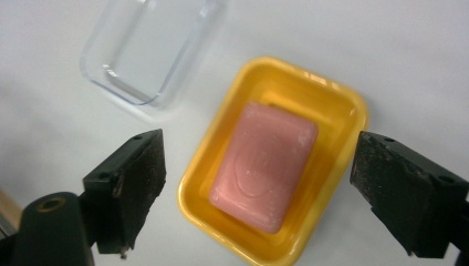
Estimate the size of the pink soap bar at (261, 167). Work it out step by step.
Actual size ≈ 7.5 cm
Opposite edges: (241, 219), (284, 111)
Apparent size = √((284 - 241)² + (219 - 111)²) = 116 px
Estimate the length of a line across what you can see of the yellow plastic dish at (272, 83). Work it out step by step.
Actual size ≈ 12.7 cm
Opposite edges: (225, 245), (316, 75)
Apparent size = √((316 - 225)² + (245 - 75)²) = 193 px
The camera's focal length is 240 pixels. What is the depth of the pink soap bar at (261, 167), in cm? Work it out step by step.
Depth = focal length · actual size / apparent size = 240 · 7.5 / 116 = 15.5 cm
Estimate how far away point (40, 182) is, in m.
0.25
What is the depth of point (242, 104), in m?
0.18
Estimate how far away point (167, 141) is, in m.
0.22
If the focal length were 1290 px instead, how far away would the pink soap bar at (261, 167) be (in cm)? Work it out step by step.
Depth = focal length · actual size / apparent size = 1290 · 7.5 / 116 = 83.4 cm
